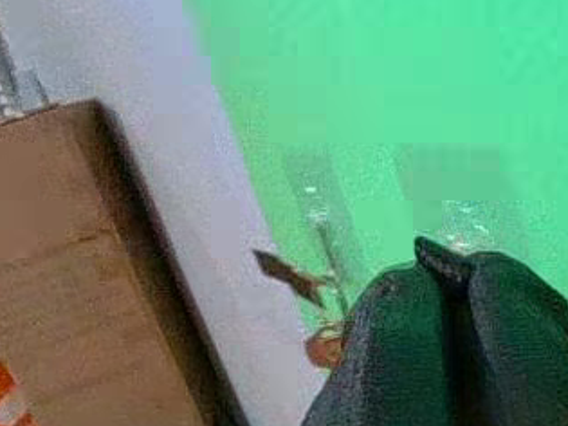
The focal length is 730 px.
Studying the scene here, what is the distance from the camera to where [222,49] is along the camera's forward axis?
32.7cm

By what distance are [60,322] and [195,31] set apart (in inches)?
20.89

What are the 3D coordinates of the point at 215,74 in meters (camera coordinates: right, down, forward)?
(-0.032, -0.065, 0.353)

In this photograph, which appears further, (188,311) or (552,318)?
(188,311)

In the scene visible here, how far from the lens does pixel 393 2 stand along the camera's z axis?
0.556 ft

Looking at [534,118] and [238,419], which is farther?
[238,419]

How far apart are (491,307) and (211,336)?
74.4 cm

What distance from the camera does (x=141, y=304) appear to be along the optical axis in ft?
2.62

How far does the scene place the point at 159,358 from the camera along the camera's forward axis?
2.655 ft

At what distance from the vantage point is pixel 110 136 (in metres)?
0.84

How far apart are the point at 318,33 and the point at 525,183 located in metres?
0.10

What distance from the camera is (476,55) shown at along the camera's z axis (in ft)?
0.48

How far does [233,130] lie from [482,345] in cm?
29.7

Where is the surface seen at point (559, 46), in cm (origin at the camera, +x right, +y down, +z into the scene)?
(4.8, -2.9, 12.0)

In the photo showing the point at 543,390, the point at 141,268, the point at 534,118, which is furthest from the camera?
the point at 141,268

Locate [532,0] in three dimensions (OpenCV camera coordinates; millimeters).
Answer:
(44, -37, 123)

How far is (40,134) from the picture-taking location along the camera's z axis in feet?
2.49

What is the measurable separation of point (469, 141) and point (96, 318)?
69.8 centimetres

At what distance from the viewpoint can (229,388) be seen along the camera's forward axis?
83.4 centimetres

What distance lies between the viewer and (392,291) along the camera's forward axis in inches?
3.41

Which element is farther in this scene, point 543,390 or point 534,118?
point 534,118

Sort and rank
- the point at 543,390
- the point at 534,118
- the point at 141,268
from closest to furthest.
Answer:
the point at 543,390 < the point at 534,118 < the point at 141,268

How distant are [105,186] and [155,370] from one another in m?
0.20
